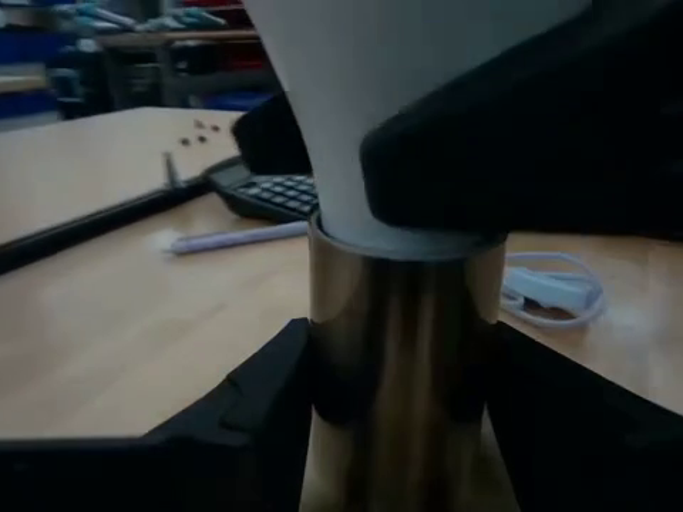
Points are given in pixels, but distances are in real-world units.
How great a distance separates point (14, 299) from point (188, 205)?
0.215m

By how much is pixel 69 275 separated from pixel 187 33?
3.378m

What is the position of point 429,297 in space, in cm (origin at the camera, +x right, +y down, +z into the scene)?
(1.4, 0.7, 7.5)

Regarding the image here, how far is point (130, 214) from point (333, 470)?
477mm

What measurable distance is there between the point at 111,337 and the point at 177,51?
3700 millimetres

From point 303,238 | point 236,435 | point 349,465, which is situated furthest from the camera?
point 303,238

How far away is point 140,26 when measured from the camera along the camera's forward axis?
3150mm

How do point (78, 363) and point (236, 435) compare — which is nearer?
point (236, 435)

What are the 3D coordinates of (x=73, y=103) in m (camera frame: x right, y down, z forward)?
(-1.792, -1.023, 3.119)

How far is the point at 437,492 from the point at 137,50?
3700 mm

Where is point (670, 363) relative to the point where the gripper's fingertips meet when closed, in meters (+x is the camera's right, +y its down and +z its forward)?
(0.172, 0.041, 0.142)

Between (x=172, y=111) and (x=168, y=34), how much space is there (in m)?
2.358

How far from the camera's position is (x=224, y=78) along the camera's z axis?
11.127 ft

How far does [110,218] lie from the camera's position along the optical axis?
484 millimetres

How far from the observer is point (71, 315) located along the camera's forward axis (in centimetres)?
33.5

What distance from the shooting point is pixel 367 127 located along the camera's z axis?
0.071 m

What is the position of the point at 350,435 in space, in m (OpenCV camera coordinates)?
(0.002, 0.034, 0.085)

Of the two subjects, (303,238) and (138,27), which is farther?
(138,27)

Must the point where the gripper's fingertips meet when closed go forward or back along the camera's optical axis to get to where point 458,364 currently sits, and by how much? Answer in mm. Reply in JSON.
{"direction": "back", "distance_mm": 28}

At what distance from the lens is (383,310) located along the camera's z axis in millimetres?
76

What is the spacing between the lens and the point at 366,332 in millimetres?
79

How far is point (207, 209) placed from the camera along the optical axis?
0.526 meters

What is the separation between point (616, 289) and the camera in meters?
0.324

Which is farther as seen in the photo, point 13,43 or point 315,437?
point 13,43

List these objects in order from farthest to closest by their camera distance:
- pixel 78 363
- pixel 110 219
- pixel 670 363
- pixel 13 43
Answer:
pixel 13 43 > pixel 110 219 > pixel 78 363 > pixel 670 363

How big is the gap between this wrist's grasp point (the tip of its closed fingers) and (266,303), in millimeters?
235

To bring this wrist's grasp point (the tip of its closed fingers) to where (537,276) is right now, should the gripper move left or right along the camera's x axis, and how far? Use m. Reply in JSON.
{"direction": "right", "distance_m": 0.127}
